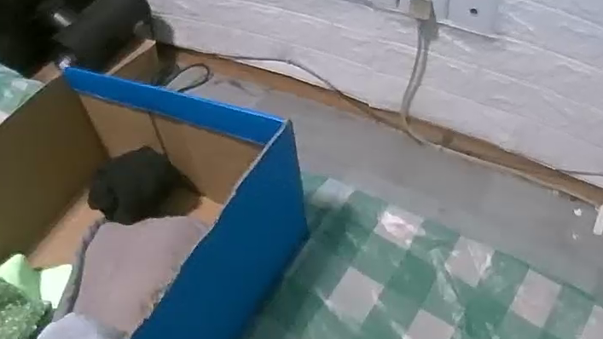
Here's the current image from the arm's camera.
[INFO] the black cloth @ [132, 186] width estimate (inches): 2.6
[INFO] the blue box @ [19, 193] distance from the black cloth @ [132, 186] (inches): 4.2
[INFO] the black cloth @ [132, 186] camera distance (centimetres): 38.6
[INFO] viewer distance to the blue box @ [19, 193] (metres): 0.403
